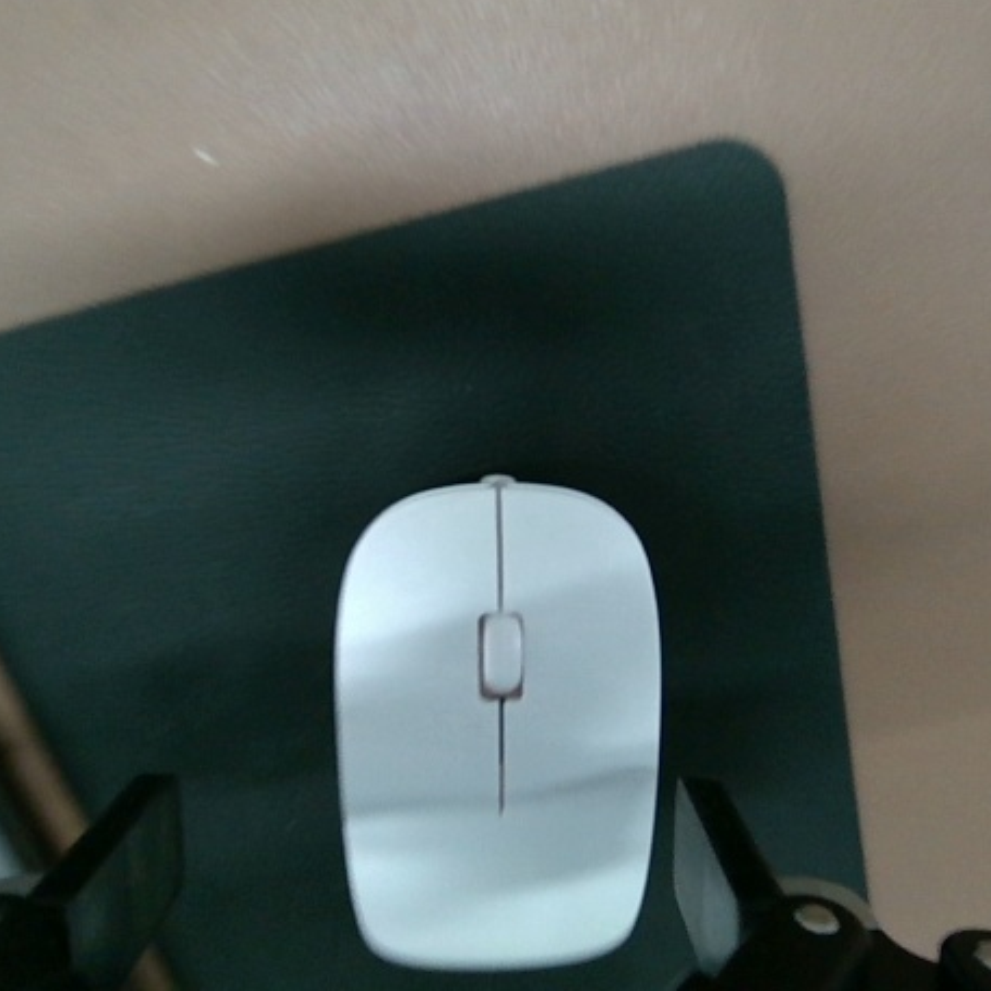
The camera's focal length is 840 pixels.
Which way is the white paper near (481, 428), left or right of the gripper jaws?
Can't see any white paper.
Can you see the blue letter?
No.
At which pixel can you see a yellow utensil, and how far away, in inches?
Can't see any yellow utensil.
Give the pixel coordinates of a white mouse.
(497, 721)
